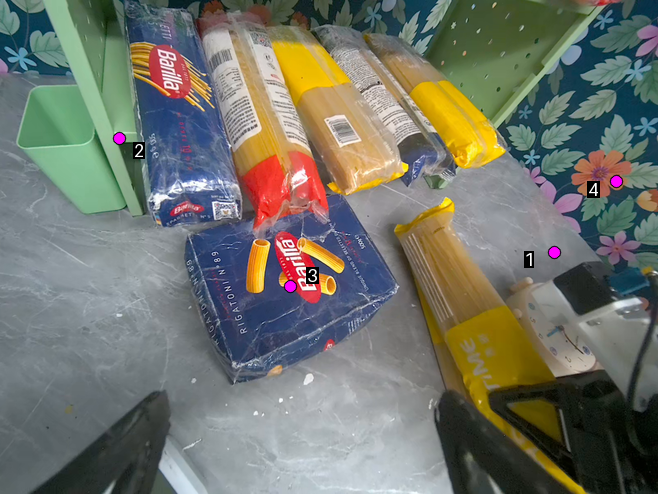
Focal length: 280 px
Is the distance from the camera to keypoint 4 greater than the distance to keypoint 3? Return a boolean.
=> true
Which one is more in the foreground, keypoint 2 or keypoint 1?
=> keypoint 2
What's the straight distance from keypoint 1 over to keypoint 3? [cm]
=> approximately 53.1 centimetres
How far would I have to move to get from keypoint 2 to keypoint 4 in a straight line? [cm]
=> approximately 83.9 centimetres
